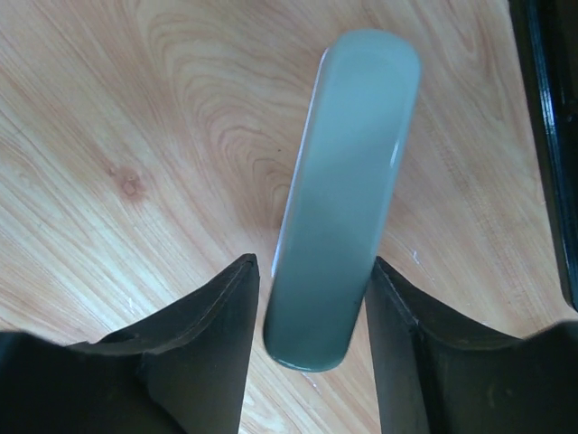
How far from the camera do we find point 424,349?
0.215ft

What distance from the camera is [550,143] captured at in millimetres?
138

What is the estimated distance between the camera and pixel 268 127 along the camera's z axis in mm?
150

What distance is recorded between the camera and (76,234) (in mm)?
175

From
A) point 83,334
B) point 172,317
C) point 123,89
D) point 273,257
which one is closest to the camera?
point 172,317

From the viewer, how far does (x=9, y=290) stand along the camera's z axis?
0.190m

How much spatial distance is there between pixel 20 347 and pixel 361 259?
9.2 centimetres

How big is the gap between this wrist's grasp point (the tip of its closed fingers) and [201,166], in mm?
54

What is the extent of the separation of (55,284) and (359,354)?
151mm

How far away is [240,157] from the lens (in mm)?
156

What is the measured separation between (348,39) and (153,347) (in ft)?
0.300

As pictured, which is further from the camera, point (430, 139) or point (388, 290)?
point (430, 139)

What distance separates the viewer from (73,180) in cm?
16.4

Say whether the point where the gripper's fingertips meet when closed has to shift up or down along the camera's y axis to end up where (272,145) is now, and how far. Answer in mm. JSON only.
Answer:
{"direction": "up", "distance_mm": 45}

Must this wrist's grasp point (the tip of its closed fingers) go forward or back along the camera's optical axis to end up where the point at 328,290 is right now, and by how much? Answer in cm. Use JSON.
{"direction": "back", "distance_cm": 3.2}

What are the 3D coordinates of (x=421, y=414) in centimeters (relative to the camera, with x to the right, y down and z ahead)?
(2.4, 3.5, 6.8)

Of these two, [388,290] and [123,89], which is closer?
[388,290]

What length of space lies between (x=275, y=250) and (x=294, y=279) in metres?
0.058

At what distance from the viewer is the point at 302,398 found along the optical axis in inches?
8.28

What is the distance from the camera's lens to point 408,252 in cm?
16.9

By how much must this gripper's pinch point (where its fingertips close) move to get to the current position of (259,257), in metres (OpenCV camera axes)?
(-0.016, 0.001, 0.025)

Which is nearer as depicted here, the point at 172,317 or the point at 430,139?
the point at 172,317

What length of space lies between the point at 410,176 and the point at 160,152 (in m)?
0.101

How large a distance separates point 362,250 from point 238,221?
0.225ft

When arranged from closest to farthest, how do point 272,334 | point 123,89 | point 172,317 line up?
point 172,317
point 272,334
point 123,89

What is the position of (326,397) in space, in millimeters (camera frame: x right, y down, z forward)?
(21, 98, 209)

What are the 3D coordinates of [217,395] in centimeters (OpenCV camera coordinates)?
(-1.6, 4.0, 8.8)
